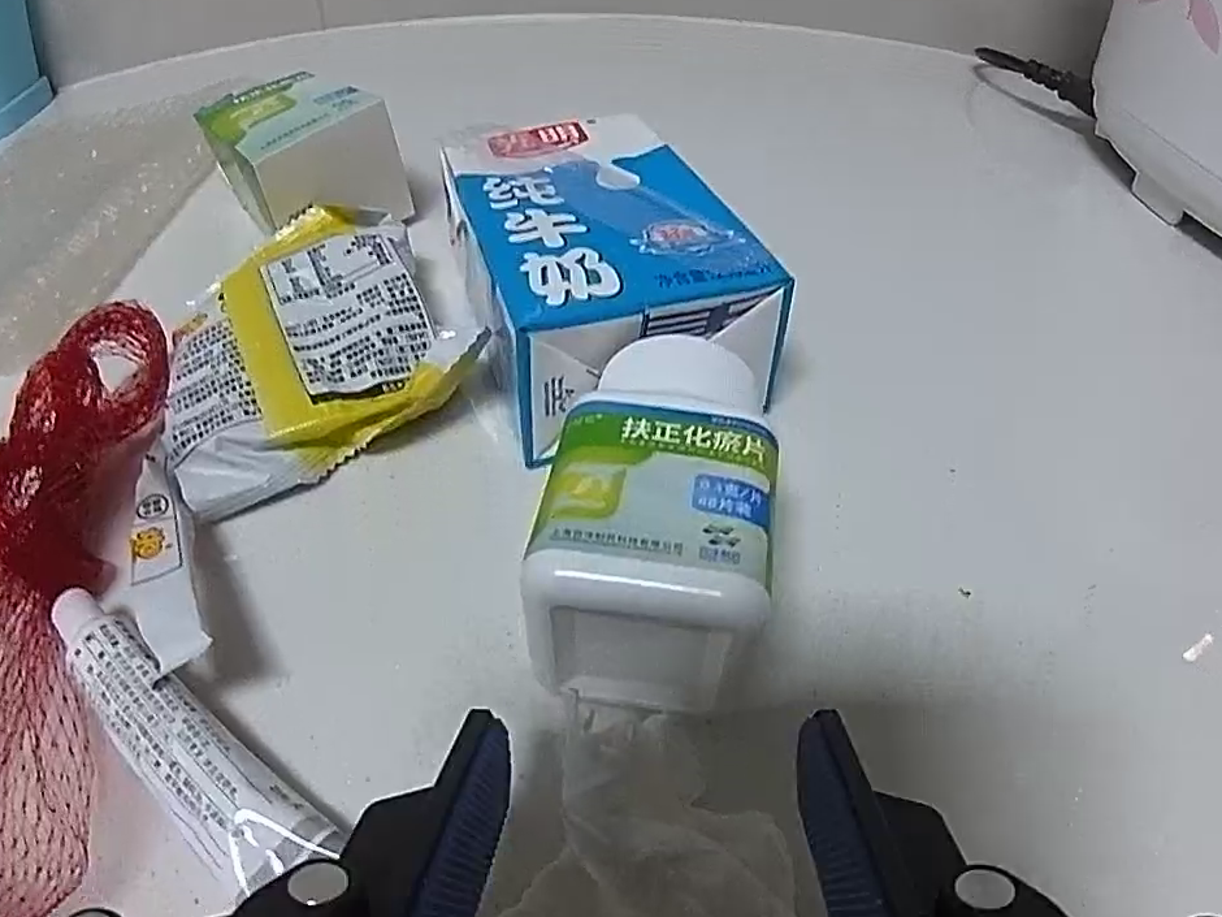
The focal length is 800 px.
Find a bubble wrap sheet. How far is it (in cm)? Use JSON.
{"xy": [81, 197], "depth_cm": 27.4}
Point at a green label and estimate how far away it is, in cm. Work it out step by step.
Pixel: (658, 484)
Edge pixels: (550, 472), (771, 505)
Span in pixels = sqrt((771 - 550)^2 + (505 - 472)^2) = 223 px
Actual span: about 3.8 cm
Distance from the camera = focal length * actual span / span in pixels = 800 * 3.8 / 223 = 13.6 cm
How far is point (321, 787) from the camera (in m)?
0.138
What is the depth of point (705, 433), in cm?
14.1
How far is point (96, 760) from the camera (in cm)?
13.3
